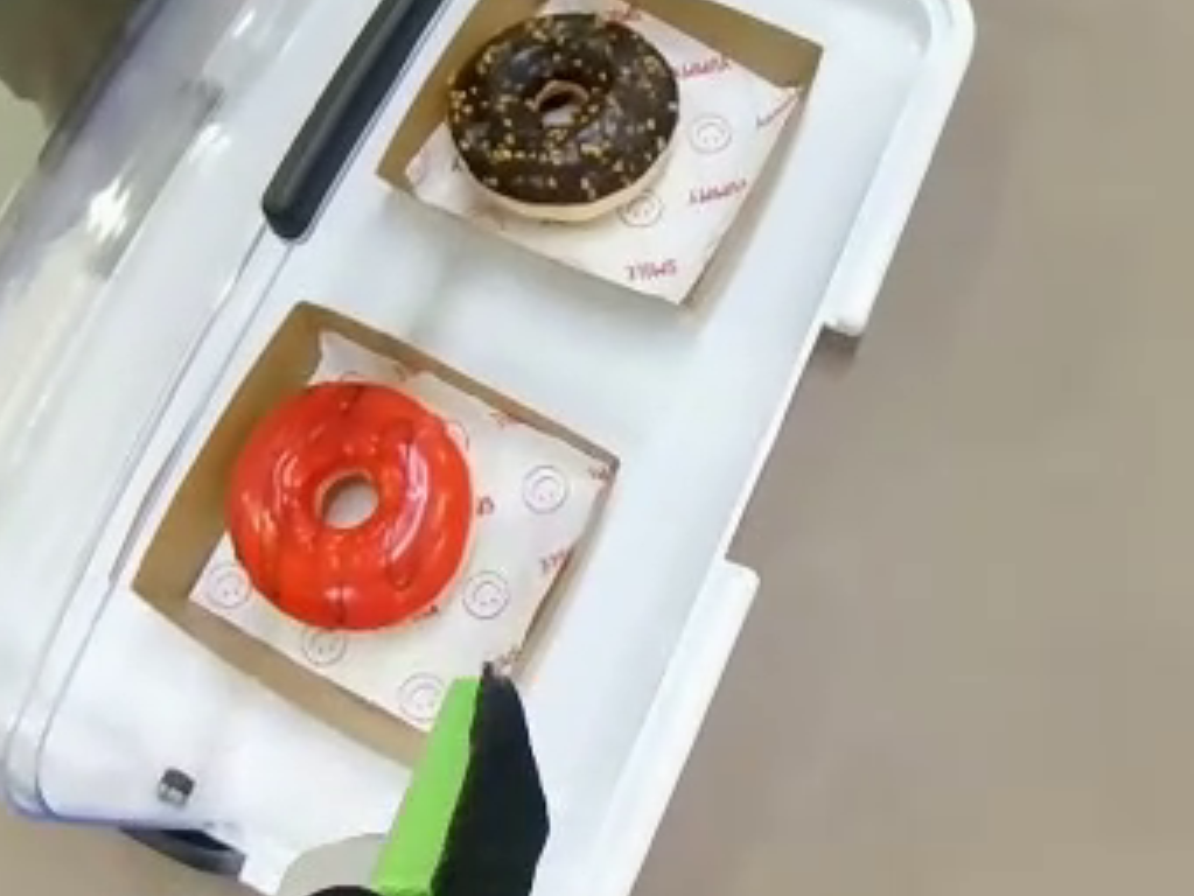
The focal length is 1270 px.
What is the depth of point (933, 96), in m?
0.520
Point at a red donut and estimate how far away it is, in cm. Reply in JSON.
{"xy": [379, 572], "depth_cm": 42.4}
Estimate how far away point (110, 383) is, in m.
0.294
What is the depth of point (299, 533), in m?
0.427
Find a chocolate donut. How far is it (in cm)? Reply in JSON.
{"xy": [565, 106], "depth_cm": 50.5}
